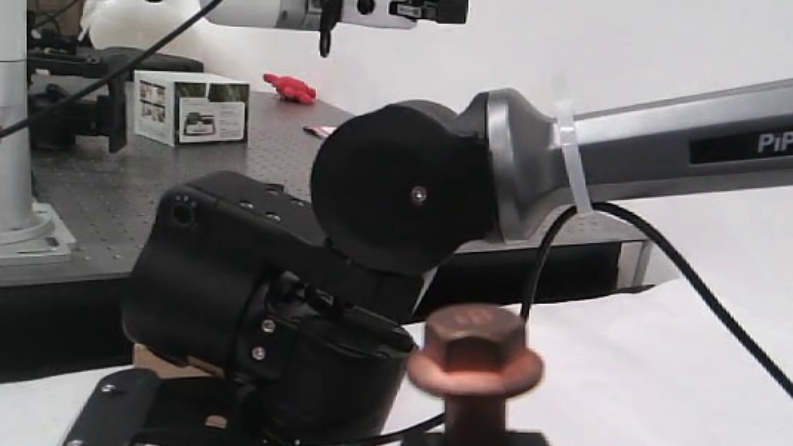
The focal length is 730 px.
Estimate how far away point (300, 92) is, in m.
1.587
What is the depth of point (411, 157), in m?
0.256
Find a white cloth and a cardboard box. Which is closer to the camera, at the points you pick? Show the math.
White cloth: at (681, 440), depth ≈ 58.9 cm
Cardboard box: at (184, 107), depth ≈ 105.6 cm
Compare the depths: 58.9 < 105.6
Closer: white cloth
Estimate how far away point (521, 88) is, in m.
1.150
